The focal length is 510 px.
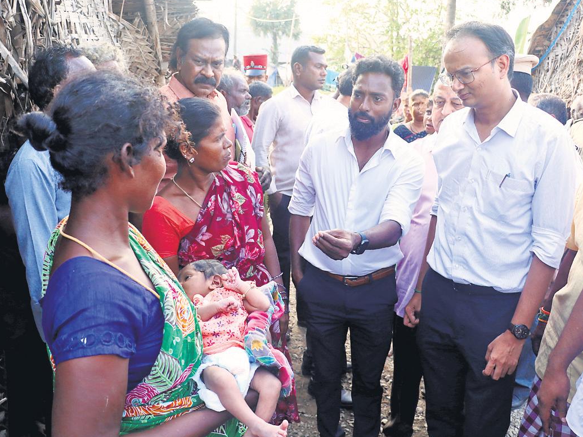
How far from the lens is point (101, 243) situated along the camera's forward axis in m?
1.30

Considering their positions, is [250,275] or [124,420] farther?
[250,275]

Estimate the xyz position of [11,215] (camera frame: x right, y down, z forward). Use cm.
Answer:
(-138, -1, 247)

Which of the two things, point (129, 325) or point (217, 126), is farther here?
point (217, 126)

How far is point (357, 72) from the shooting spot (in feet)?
10.5

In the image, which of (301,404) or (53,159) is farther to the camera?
(301,404)

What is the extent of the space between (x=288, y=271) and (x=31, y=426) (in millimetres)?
2583

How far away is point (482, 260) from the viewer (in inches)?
102

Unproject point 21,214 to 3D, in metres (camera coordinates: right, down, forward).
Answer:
(-1.19, -0.02, 2.21)

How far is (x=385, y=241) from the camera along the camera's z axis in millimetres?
2831

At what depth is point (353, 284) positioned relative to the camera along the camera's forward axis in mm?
2965

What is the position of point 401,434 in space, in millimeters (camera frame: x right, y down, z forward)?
(719, 1417, 3400)

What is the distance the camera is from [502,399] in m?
2.62

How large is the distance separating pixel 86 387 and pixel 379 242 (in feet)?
6.31

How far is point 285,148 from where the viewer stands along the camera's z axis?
511 centimetres

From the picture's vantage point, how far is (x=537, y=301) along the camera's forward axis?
244 centimetres

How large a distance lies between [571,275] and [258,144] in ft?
10.6

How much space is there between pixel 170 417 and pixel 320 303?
160 cm

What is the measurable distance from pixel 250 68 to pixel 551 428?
8.34 meters

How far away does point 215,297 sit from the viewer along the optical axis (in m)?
2.11

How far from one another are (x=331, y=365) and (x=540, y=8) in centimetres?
912

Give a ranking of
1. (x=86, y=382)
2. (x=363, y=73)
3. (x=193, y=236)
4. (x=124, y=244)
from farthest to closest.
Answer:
(x=363, y=73), (x=193, y=236), (x=124, y=244), (x=86, y=382)

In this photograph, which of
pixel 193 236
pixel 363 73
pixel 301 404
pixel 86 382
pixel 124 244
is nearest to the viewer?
pixel 86 382
